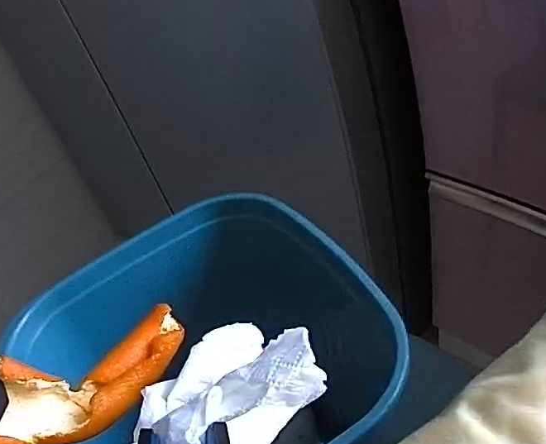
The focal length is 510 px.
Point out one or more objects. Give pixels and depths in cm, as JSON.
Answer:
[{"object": "crumpled white tissue", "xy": [223, 392], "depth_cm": 13.3}]

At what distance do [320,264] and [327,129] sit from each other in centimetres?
36.1

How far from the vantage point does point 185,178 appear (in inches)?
36.69

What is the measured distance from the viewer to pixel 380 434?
0.19m

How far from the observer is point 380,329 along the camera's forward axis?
22.1 cm

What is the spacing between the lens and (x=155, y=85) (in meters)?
0.78

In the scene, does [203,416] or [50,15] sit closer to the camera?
[203,416]

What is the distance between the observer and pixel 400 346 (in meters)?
0.20

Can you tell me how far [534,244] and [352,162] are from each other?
0.25 m

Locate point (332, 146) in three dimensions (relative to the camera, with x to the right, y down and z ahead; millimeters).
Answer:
(73, -92, 615)

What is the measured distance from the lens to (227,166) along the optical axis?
80.9 cm

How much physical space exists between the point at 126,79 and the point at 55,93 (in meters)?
0.34

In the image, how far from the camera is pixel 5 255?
124.2 cm

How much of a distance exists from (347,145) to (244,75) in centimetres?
15.8

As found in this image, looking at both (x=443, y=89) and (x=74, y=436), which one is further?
(x=443, y=89)

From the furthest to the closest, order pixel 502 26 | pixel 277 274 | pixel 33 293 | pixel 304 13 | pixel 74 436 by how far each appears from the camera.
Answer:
pixel 33 293 → pixel 304 13 → pixel 502 26 → pixel 277 274 → pixel 74 436

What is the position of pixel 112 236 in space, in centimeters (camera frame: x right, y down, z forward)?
(-48.0, 3.8, 147.4)

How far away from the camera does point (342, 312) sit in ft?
0.86
